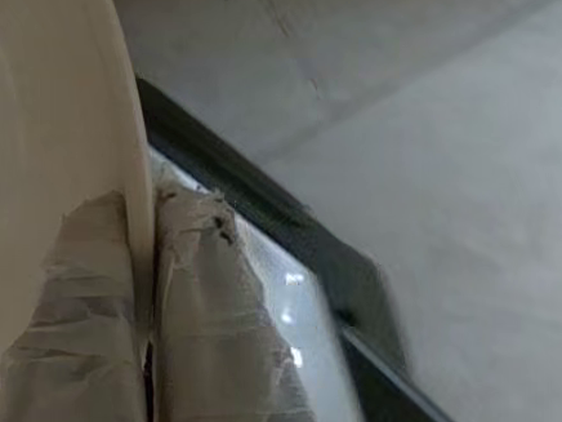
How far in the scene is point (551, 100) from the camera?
0.748 meters

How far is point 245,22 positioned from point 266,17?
0.019m

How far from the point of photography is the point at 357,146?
79.0cm

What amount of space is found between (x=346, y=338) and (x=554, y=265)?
329 mm

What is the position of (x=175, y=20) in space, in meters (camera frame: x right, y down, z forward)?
(-0.102, -0.181, 0.795)

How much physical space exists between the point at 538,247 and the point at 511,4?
207mm

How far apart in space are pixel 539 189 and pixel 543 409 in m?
0.212

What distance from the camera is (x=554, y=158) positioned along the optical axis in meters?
0.760

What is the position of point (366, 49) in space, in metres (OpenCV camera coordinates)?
(0.068, -0.139, 0.763)

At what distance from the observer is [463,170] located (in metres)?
0.779

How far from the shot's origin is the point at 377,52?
0.763 m

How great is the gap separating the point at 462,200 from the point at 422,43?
0.466ft

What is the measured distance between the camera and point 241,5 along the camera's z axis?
776 millimetres

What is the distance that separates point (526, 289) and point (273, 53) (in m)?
0.306

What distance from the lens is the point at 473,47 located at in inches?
29.39

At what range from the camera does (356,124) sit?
2.574 ft

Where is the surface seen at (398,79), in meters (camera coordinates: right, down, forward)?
(0.095, -0.112, 0.765)

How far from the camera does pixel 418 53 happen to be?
2.481 ft
